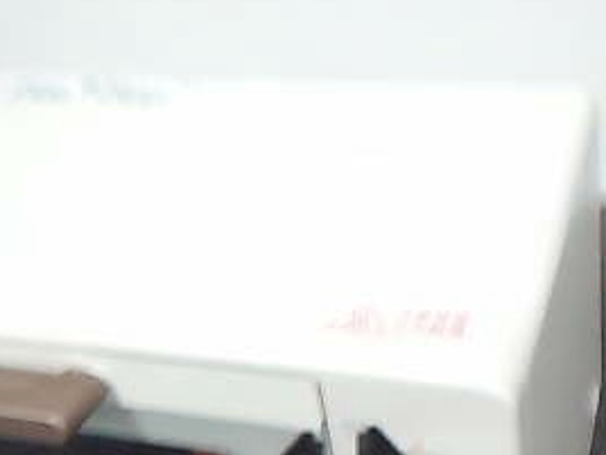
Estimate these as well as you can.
> Pixel column 584, row 243 or pixel column 552, row 372, which one's closer?
That would be pixel column 552, row 372.
> What distance is pixel column 417, row 449 from the camera at?
Close to 0.323 metres.
> Any idea how far the point at column 206, row 209 is from pixel column 331, row 209?
Around 0.052 metres, point to point.
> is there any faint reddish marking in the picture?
yes, there is
> Ranking the point at column 206, row 209 and pixel column 383, row 14 by distance from the camera, which comes out farther?
I'd go with pixel column 383, row 14.
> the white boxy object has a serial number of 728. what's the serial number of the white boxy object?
its serial number is 728.
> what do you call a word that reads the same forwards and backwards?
it's called a palindrome.
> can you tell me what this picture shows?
a blurry, overexposed close-up of a big white boxy object with faint markings, with part of something brown at the lower left and small dark tips at the bottom edge.
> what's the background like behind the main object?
it's a plain, pale, light grey background.
